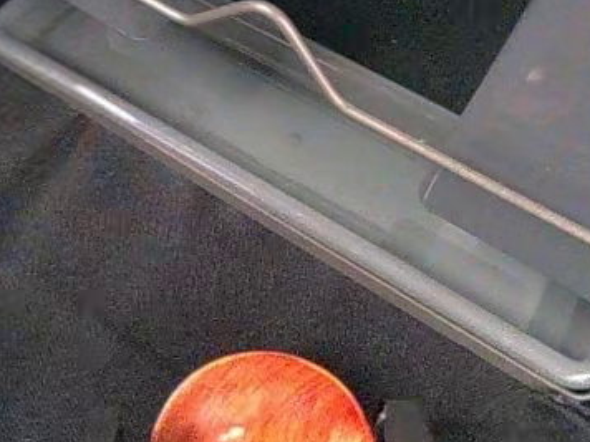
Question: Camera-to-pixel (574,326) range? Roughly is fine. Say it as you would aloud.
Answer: two hundred five millimetres

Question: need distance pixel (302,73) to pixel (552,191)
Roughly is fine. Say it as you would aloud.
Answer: one hundred eleven millimetres

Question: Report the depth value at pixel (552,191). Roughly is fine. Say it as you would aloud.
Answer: one hundred fifty-six millimetres

